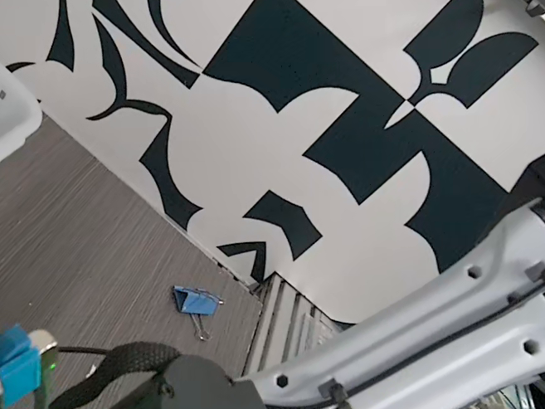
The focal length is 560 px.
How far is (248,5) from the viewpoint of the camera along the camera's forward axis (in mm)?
690

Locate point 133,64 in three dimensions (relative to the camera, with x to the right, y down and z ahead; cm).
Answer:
(-19.0, -17.6, 73.8)

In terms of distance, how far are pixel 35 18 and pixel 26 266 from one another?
363 millimetres

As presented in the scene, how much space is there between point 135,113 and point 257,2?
0.21 m

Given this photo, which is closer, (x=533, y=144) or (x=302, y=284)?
(x=533, y=144)

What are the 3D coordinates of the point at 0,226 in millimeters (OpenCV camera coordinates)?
(-291, 20, 546)

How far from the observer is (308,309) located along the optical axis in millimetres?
854

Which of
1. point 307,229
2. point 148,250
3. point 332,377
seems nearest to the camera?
point 332,377

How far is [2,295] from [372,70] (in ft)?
1.57

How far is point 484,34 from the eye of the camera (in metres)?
0.68

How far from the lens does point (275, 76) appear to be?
2.371ft

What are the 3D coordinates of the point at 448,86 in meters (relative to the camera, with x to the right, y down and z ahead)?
(0.183, -0.120, 0.703)

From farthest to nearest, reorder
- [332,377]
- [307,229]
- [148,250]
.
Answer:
[307,229] > [148,250] > [332,377]

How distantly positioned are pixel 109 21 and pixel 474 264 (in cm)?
59.1

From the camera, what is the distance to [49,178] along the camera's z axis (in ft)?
2.12

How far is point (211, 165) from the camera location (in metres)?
0.79

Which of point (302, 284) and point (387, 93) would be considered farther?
point (302, 284)

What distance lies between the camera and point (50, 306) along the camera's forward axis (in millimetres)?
530

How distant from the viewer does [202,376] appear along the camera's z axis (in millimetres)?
184

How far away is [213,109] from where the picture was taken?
2.466 ft

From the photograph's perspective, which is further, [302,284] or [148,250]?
[302,284]

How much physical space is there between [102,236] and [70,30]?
0.28 meters

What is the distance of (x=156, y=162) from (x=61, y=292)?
0.29m
